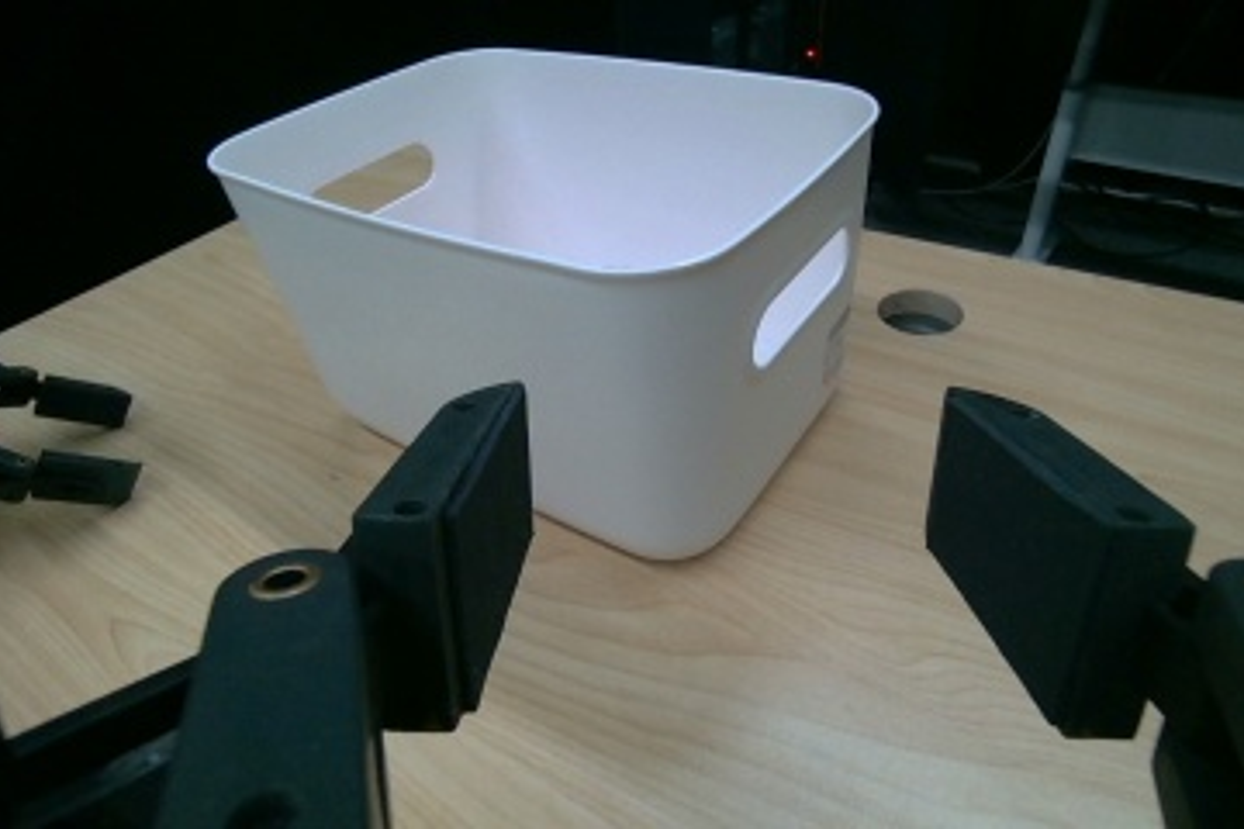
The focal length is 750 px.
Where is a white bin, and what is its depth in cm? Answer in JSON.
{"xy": [520, 281], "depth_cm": 23.6}
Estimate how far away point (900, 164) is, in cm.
161.8
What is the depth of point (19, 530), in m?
0.37
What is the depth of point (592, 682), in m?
0.28
